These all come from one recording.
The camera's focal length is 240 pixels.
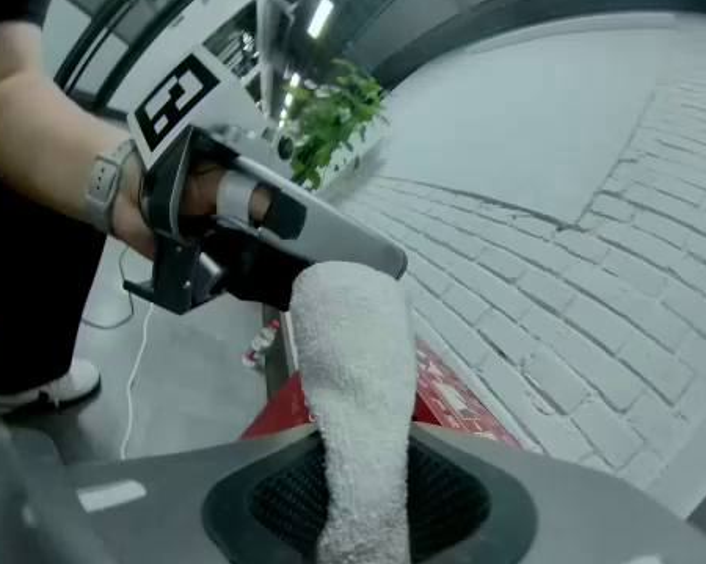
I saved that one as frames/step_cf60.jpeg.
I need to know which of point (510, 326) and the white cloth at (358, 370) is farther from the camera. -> point (510, 326)
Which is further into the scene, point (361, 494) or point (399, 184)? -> point (399, 184)
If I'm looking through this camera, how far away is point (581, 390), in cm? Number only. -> 25.3
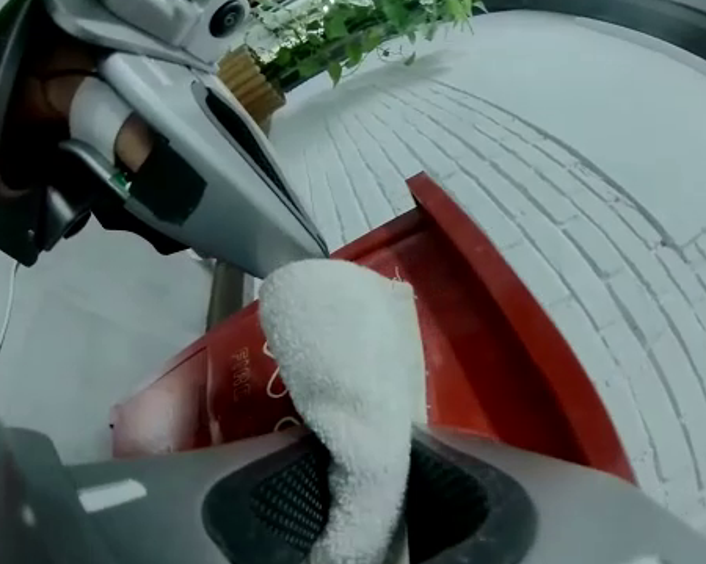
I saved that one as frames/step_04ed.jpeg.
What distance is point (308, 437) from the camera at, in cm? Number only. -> 7.7
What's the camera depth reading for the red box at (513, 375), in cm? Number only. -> 9.1
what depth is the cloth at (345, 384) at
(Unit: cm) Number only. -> 7.7
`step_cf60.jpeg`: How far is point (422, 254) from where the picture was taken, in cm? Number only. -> 68.6
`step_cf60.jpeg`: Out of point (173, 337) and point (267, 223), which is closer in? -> point (267, 223)
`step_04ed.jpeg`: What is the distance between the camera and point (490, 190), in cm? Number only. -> 42.8
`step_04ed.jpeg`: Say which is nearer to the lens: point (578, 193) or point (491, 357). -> point (491, 357)
